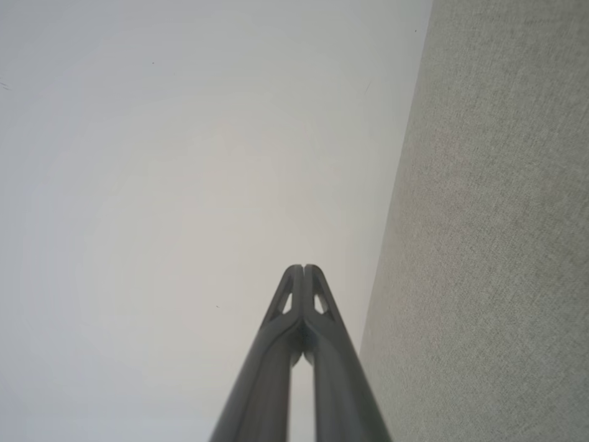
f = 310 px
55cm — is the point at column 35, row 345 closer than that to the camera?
nope
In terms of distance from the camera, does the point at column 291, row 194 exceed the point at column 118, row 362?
nope
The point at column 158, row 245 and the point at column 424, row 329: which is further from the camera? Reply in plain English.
Of the two, the point at column 158, row 245 and the point at column 424, row 329, the farther is the point at column 158, row 245.
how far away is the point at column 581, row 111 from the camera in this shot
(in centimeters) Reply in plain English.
By my estimate, the point at column 581, row 111 is 12.8cm from the camera.
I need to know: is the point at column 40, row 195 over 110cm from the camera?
nope
